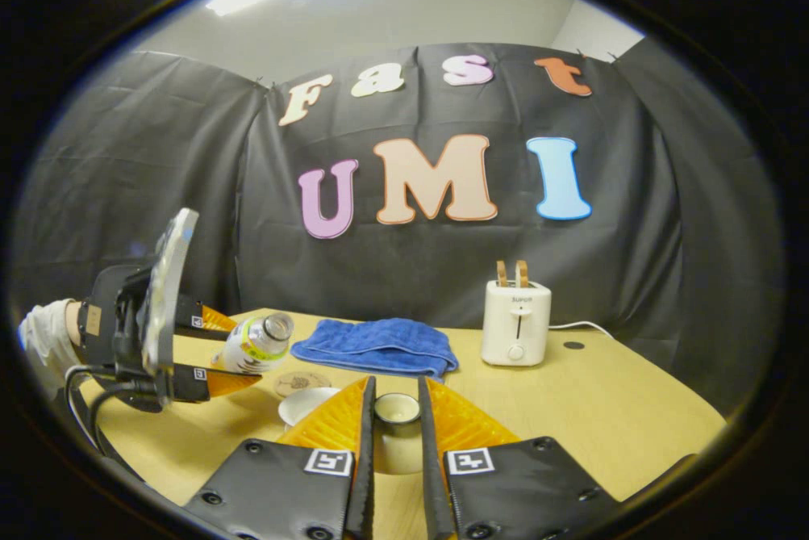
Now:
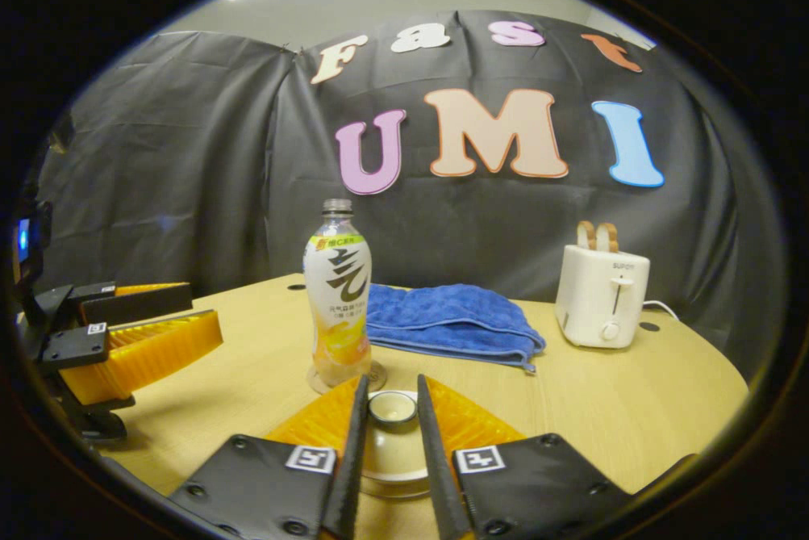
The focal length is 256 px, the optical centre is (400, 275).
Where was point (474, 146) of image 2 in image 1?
[414, 195]
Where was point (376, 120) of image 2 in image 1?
[333, 169]
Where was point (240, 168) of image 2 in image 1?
[214, 209]
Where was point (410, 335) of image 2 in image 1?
[351, 358]
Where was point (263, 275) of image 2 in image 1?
[235, 310]
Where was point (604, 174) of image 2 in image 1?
[532, 211]
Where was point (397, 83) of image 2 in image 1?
[352, 131]
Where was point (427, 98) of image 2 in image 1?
[377, 148]
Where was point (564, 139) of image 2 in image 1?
[496, 181]
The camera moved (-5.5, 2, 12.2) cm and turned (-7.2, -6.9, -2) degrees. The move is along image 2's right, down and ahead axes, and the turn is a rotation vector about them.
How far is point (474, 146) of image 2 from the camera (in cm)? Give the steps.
Match in image 1: (414, 195)
Lens distortion: too large to triangulate
Depth ~ 60.6 cm
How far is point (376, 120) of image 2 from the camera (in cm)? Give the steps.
Match in image 1: (333, 169)
Lens distortion: too large to triangulate
Depth ~ 72.6 cm
